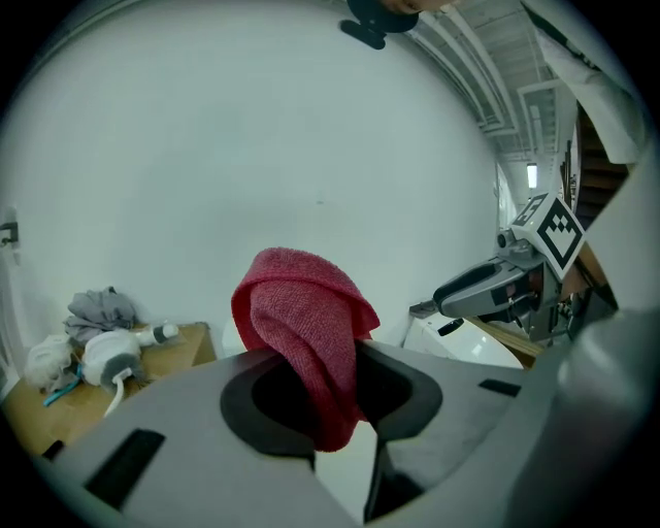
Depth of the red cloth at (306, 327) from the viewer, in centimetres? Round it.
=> About 8 centimetres.
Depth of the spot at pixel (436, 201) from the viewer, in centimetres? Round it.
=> About 77 centimetres.
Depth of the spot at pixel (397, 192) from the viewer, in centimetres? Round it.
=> About 64 centimetres.
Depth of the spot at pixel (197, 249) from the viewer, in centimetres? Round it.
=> About 39 centimetres.
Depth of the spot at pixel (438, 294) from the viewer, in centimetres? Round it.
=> About 19 centimetres.
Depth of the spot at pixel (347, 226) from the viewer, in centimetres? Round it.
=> About 57 centimetres.
